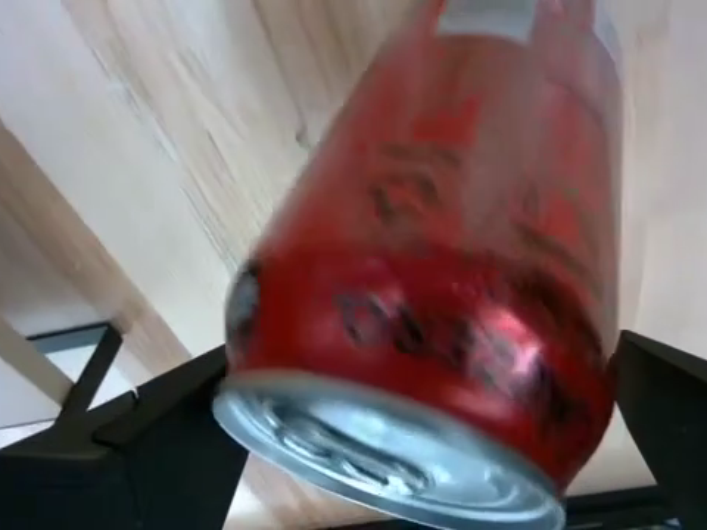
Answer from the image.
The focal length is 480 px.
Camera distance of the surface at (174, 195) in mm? 236 millimeters.
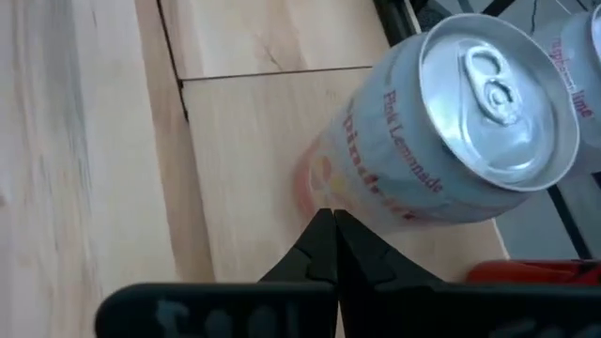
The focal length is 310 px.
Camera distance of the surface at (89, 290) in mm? 187 millimeters.
